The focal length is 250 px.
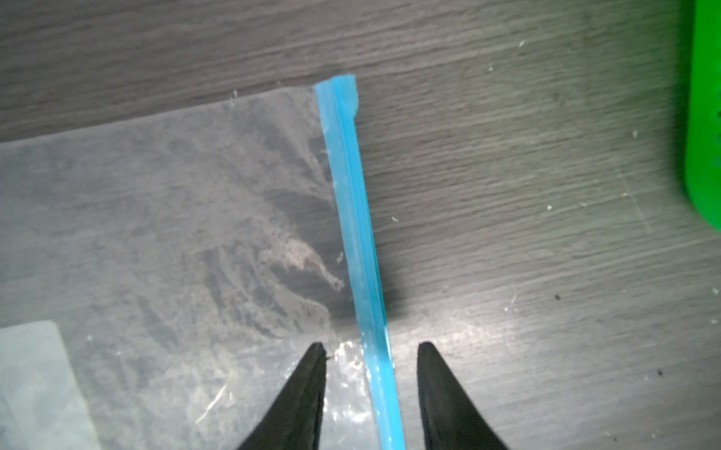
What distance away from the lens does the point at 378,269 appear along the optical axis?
10.2cm

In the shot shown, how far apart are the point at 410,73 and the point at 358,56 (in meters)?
0.020

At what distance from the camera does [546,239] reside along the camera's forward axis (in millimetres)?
104

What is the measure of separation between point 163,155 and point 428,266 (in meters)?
0.108

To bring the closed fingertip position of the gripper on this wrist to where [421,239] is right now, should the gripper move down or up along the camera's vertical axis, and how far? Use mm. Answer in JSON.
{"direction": "up", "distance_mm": 42}

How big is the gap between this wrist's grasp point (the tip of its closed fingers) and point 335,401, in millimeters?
30

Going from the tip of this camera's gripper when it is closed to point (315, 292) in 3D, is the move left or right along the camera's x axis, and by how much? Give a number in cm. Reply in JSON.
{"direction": "left", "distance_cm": 2.1}

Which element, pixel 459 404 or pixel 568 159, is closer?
pixel 459 404

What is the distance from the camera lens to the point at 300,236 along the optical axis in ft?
0.321

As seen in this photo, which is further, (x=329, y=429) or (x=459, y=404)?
(x=329, y=429)

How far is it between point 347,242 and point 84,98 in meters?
0.104

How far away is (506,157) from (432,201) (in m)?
0.033

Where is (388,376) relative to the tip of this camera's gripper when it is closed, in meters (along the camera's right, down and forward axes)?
(0.009, 0.013, 0.011)

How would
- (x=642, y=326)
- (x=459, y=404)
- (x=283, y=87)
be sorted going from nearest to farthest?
(x=459, y=404), (x=283, y=87), (x=642, y=326)

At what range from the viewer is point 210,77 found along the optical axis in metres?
0.089

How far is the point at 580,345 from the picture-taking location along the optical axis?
11.2 cm

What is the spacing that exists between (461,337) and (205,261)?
109 millimetres

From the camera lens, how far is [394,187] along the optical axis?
0.098 metres

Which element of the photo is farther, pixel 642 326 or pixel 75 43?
pixel 642 326

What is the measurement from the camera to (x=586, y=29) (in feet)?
0.304

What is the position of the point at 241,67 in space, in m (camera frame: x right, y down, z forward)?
(-0.044, -0.049, 0.089)

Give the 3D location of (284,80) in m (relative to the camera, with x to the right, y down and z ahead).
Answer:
(-0.030, -0.046, 0.090)

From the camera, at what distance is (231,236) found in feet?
0.317

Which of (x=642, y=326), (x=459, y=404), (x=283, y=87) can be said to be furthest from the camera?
(x=642, y=326)

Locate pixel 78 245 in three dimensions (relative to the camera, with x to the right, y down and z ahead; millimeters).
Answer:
(-108, 10, 94)

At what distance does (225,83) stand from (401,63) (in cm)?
6.3

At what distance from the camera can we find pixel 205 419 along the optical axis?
0.107 meters
